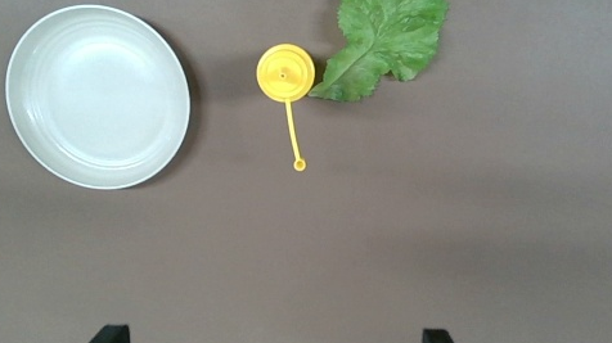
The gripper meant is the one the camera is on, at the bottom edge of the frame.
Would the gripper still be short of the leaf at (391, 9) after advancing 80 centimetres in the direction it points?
No.
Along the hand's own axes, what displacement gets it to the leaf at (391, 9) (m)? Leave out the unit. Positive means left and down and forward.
-0.097, -0.174, 0.379
